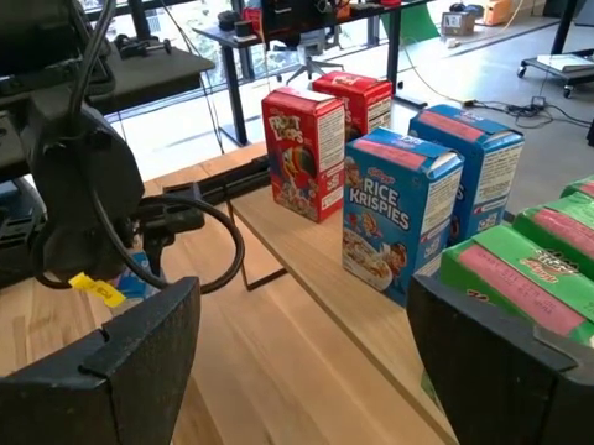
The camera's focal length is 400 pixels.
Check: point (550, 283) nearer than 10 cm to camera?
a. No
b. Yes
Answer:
a
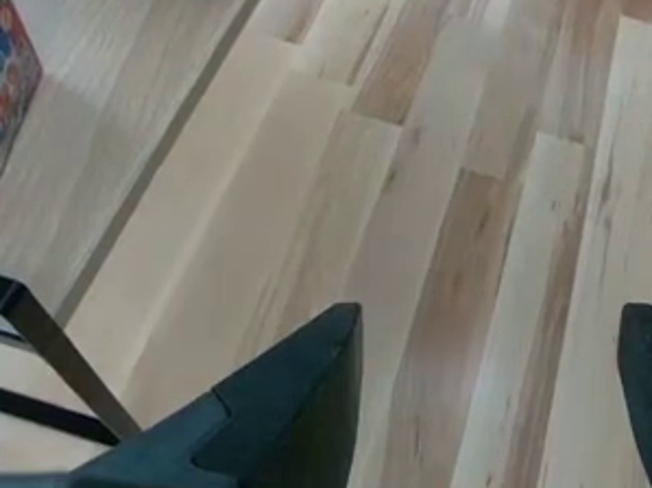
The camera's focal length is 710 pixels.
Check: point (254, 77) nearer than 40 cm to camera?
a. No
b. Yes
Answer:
a
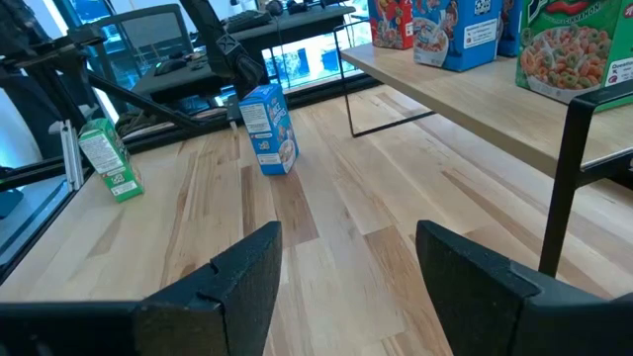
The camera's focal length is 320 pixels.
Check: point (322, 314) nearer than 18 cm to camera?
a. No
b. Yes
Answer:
a
